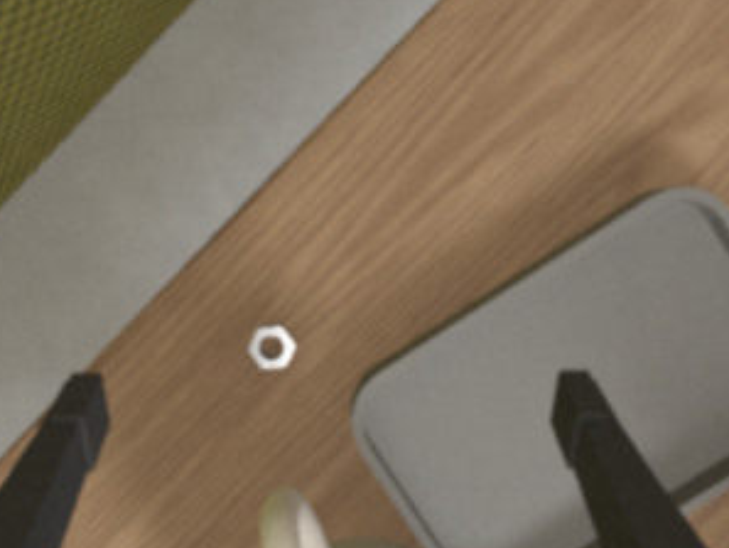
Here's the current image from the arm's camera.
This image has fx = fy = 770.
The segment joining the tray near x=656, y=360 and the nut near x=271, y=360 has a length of twelve centimetres.
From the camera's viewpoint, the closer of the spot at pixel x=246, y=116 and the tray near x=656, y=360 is the tray near x=656, y=360.
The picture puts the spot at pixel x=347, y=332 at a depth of twenty-five centimetres.
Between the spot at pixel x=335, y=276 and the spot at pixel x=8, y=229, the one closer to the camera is the spot at pixel x=335, y=276.
